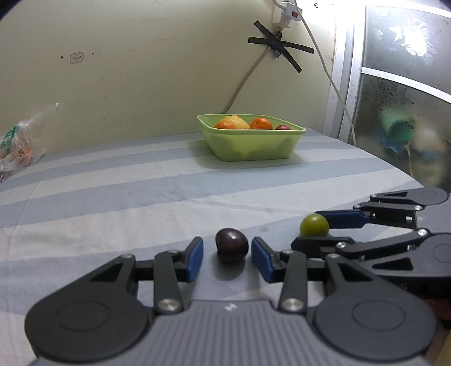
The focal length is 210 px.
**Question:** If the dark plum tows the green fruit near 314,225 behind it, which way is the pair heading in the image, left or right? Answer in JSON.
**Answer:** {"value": "left"}

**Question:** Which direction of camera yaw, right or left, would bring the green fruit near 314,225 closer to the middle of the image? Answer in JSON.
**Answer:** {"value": "right"}

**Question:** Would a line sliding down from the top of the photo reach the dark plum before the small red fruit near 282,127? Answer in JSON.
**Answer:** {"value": "no"}

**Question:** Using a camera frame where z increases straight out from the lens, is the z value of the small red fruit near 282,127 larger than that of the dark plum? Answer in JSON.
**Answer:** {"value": "yes"}

